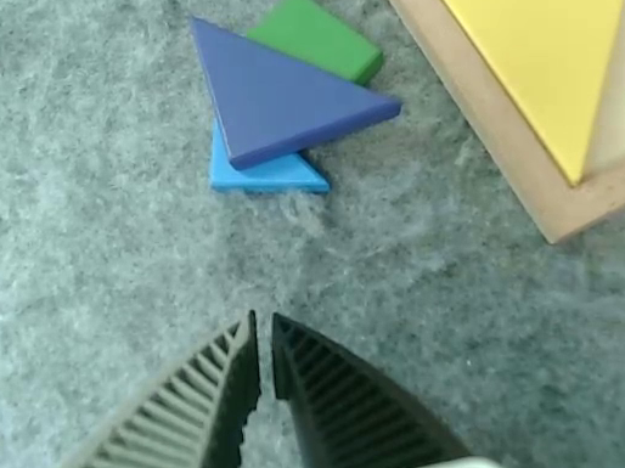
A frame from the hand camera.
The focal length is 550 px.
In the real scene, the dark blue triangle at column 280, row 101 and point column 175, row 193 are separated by 4.4 cm, point to point.
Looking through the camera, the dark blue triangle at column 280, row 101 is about 14.2 cm away.
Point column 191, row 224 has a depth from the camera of 16.1 cm.
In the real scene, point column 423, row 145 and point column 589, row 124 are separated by 4.1 cm, point to point.
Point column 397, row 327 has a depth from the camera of 14.5 cm.
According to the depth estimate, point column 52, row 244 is 16.6 cm from the camera.
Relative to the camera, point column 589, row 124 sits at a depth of 14.1 cm.
